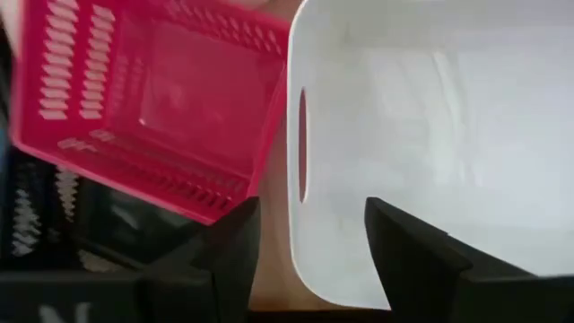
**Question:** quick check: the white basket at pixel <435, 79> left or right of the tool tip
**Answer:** Right

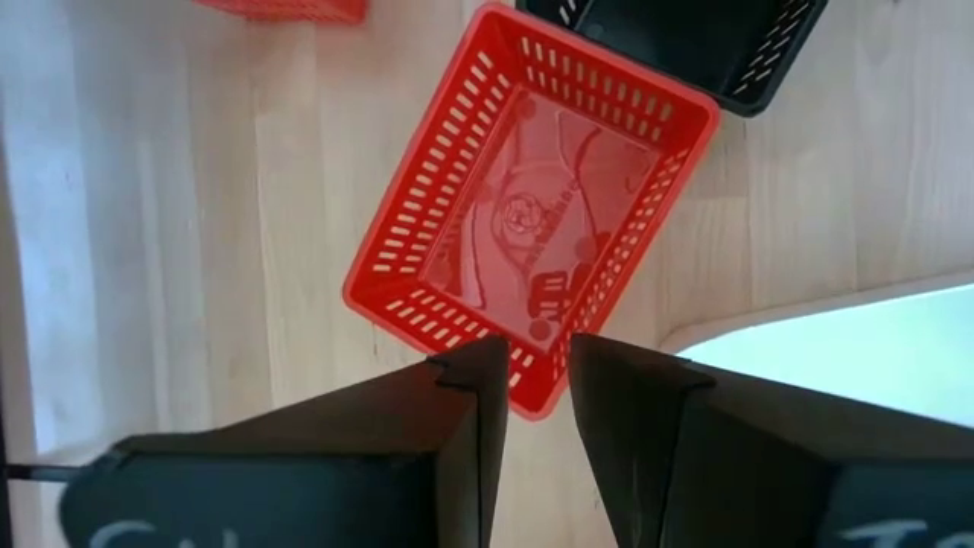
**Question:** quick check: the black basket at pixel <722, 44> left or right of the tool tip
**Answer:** Right

